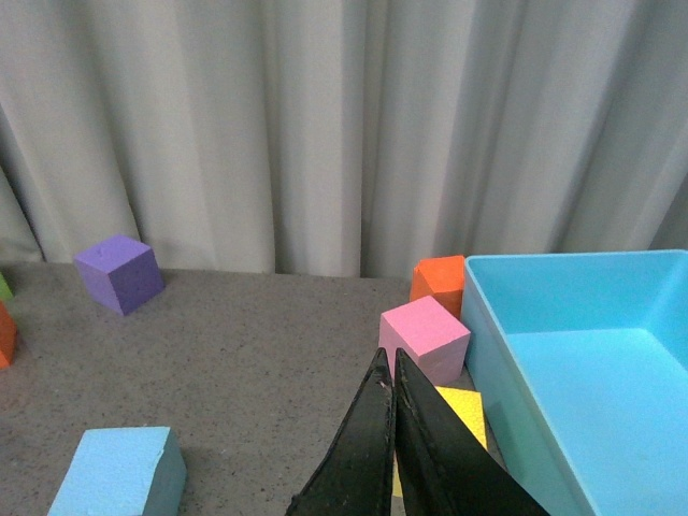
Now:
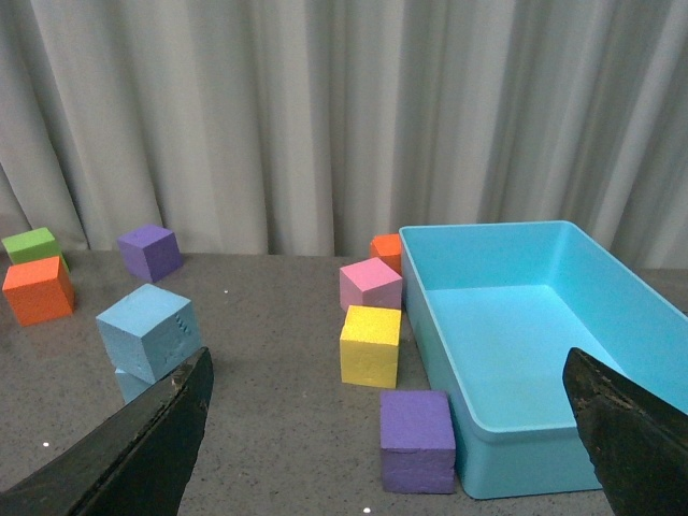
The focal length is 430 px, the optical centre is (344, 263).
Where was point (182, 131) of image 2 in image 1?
[161, 112]
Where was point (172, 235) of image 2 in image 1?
[149, 253]
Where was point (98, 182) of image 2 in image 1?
[47, 178]
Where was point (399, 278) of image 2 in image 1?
[466, 333]
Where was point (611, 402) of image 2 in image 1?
on the gripper
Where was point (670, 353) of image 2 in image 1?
out of view
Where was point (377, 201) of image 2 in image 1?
[419, 209]
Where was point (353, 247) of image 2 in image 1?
[384, 263]
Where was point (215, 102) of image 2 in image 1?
[207, 72]
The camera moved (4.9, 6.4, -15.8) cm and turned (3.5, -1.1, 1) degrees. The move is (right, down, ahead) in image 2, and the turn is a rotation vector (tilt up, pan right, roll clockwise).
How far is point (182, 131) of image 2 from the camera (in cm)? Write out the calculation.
Match in image 1: (161, 112)
Lens distortion: small
Without the rotation = (161, 112) rotated by (-3.5, 1.1, -1) degrees = (172, 145)
Parallax in y = 145 - 131 = 14 px
Pixels from centre = 145 - 263 = -118 px
Depth = (focal length × move down - pixels from centre × move ahead) / parallax = (430 × 6.4 - (-118) × (-15.8)) / 14 = (2752 - 1864.4) / 14 = 887.6 / 14 = 63.4 cm
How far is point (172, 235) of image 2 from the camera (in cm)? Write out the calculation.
Match in image 1: (149, 253)
Lens distortion: small
Without the rotation = (149, 253) rotated by (-3.5, 1.1, -1) degrees = (159, 283)
Parallax in y = 283 - 235 = 48 px
Pixels from centre = 283 - 263 = 20 px
Depth = (focal length × move down - pixels from centre × move ahead) / parallax = (430 × 6.4 - 20 × (-15.8)) / 48 = (2752 - (-316)) / 48 = 3068 / 48 = 63.9 cm
